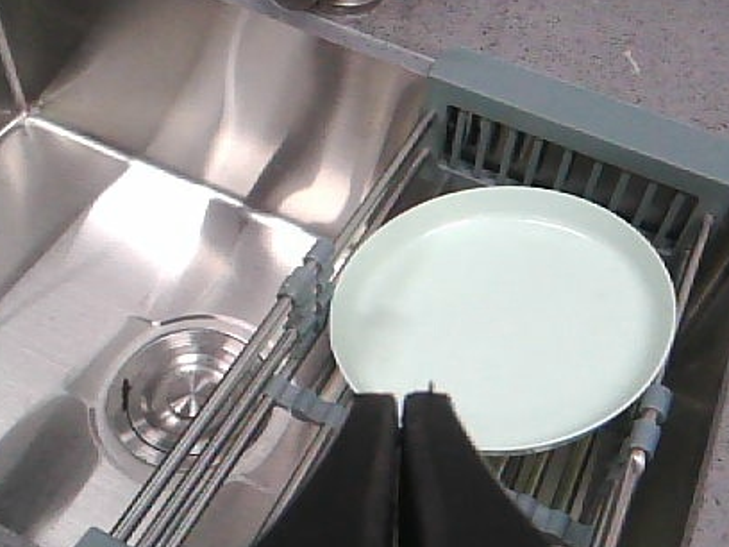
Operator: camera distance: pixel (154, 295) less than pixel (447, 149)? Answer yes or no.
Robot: No
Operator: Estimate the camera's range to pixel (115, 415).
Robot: Roughly 61.1 centimeters
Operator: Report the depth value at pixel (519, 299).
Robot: Roughly 49.1 centimeters
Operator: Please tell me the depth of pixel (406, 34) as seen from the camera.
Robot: Roughly 55.2 centimeters
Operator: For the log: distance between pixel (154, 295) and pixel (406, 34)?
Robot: Roughly 27.3 centimeters
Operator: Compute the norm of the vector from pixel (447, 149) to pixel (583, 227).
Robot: Roughly 10.7 centimeters
